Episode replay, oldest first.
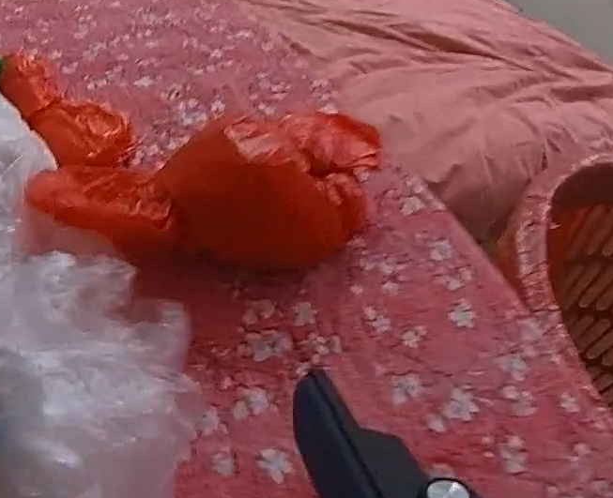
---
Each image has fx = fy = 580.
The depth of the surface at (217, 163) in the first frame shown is 19 centimeters.
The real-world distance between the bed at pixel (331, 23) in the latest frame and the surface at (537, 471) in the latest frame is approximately 110 centimeters.
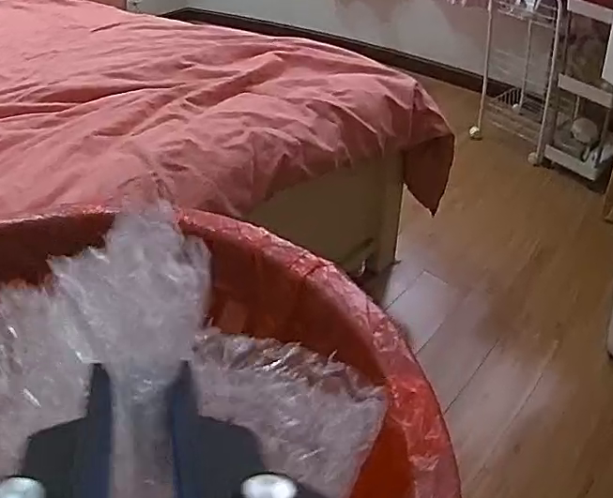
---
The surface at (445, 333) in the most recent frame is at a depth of 120 centimeters.
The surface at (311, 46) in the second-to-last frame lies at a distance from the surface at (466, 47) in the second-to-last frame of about 35 centimeters.
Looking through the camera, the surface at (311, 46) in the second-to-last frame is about 102 centimeters away.
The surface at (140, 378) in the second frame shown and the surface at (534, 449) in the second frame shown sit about 104 centimeters from each other.
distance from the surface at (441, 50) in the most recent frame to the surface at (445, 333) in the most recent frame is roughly 148 centimeters
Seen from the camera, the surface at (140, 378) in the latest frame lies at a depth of 11 centimeters.
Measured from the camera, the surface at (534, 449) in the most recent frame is 97 centimeters away.
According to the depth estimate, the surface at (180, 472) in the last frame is 8 centimeters from the camera.
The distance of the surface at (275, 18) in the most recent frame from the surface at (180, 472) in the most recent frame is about 289 centimeters.
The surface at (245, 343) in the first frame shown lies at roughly 19 centimeters from the camera.
